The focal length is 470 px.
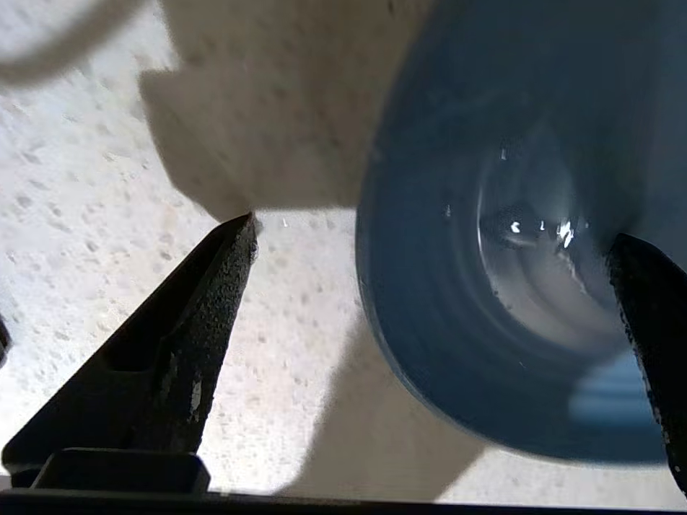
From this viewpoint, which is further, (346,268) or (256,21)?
(346,268)

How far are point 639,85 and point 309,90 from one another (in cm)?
7.5

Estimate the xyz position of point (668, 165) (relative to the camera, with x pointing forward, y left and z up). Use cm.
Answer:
(11.2, -8.2, 2.3)

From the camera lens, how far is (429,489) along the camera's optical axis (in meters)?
0.23

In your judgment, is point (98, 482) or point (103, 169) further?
point (103, 169)

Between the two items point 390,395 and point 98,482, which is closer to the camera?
point 98,482

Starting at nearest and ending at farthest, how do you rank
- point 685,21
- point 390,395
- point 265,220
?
point 685,21 < point 265,220 < point 390,395

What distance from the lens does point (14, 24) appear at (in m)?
0.10

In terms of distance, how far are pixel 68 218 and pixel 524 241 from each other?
0.404ft

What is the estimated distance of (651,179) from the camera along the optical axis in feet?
0.37

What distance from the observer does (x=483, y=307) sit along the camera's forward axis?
14.1 cm

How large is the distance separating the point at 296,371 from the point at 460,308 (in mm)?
67

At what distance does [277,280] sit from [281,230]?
18mm

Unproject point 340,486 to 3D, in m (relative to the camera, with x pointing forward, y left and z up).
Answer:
(0.227, 0.001, -0.111)

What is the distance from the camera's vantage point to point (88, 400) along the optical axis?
0.231ft

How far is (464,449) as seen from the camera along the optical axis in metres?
0.21

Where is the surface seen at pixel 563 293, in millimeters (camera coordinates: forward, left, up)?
(138, -67, -11)

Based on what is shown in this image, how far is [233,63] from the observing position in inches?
4.16

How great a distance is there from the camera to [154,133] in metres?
0.12

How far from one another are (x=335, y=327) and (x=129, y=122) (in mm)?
84

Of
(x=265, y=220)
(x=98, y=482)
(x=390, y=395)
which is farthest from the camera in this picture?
(x=390, y=395)

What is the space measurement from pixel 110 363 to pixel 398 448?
16.0cm

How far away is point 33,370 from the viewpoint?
17.0 cm
